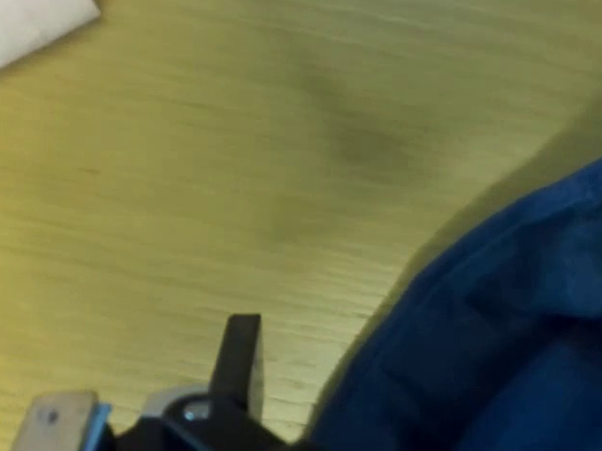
The range from the camera to the spot at pixel (443,153) is 18.8 centimeters.
In camera coordinates, the spot at pixel (555,415) has a depth of 16.5 centimeters.
The depth of the spot at pixel (114,114) is 19.5 centimeters.
The camera is separated from the spot at pixel (570,292) by 16.1 centimeters.
The vector from the spot at pixel (443,153) to the spot at pixel (570,292) has a length of 5.1 centimeters.
